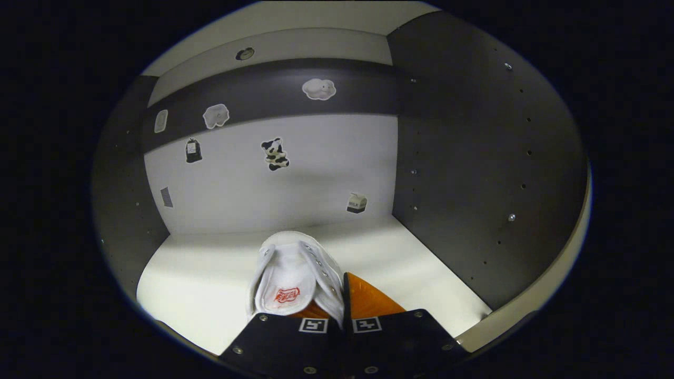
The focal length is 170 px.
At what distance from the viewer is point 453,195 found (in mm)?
172

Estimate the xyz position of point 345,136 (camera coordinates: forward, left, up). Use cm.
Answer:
(25.2, -1.2, 10.4)

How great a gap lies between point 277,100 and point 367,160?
0.185 metres

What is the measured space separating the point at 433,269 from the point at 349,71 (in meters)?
0.360

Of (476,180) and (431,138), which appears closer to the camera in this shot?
(476,180)

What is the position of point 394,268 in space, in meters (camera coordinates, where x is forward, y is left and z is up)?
(0.198, -0.078, -0.116)

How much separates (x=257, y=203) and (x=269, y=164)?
8.2 cm

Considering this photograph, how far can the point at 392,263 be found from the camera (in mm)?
210

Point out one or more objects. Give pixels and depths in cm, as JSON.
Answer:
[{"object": "dark side wall", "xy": [474, 173], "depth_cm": 13.5}, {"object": "back panel", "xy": [295, 173], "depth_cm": 25.9}]

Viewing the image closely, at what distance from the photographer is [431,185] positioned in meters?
0.215

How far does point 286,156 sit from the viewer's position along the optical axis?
0.243m

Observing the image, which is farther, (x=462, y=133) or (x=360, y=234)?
(x=360, y=234)

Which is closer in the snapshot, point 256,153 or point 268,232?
point 256,153

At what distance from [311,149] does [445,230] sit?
23.7cm

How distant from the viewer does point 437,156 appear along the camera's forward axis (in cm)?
19.1

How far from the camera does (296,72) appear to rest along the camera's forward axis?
185 mm

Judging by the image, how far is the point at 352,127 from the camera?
249 millimetres

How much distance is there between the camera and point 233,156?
0.713ft
